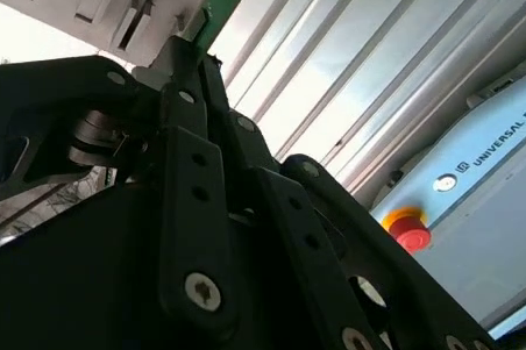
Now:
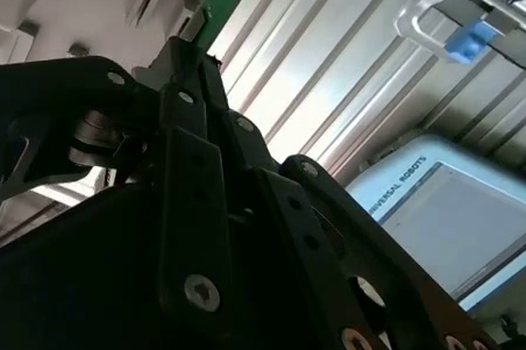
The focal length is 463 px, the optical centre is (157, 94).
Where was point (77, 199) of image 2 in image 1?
hidden
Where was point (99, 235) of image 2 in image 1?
on the gripper
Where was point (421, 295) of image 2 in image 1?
on the gripper
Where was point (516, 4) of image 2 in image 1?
out of view
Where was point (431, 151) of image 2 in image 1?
out of view
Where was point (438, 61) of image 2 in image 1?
out of view
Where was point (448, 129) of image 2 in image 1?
out of view
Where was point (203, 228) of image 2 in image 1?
on the gripper
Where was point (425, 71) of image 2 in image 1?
out of view
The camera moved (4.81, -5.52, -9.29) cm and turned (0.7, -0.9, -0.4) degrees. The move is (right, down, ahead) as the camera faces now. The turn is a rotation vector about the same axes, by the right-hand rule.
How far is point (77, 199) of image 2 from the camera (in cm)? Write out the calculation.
In image 1: hidden, so can't triangulate
Depth by eye ≈ 49.7 cm
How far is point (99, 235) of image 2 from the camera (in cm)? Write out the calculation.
In image 1: it moves with the camera, so can't triangulate
Depth by eye ≈ 7.5 cm
